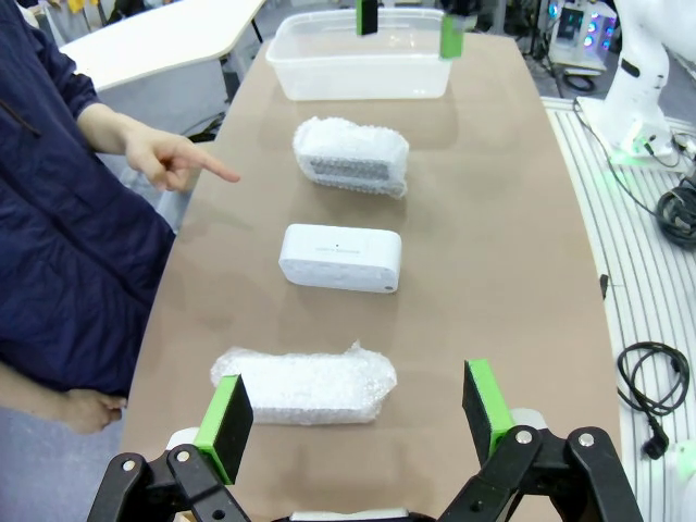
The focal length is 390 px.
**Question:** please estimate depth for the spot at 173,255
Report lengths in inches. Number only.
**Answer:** 21.1

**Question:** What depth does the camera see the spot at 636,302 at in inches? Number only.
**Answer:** 22.1

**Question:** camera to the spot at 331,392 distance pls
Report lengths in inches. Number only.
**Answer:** 13.5

